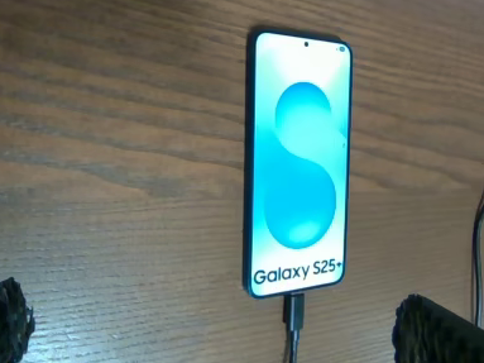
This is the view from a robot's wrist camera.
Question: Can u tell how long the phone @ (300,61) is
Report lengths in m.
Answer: I'd guess 0.157m.

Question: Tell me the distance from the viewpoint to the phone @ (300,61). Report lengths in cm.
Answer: I'd estimate 24.6cm.

